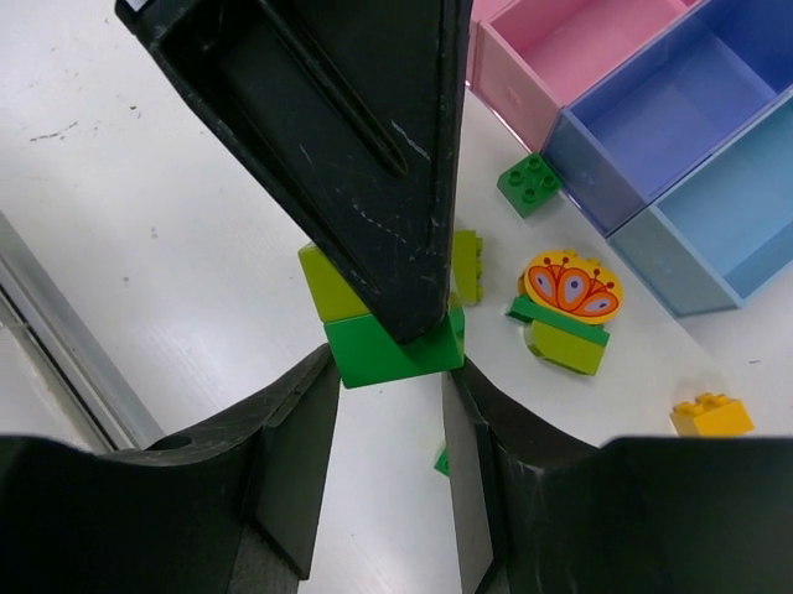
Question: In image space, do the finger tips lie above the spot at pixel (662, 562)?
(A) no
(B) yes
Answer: B

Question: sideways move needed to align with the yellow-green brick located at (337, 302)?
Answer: 1.1 cm left.

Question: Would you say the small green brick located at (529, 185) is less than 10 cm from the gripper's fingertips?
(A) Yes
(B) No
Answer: B

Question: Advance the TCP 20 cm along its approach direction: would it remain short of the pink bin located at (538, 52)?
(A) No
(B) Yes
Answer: B

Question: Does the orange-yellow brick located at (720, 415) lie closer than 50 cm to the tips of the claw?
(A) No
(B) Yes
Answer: B

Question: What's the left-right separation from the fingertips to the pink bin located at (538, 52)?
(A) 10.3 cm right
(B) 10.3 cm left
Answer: A

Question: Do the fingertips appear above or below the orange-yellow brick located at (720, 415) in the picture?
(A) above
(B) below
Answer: A

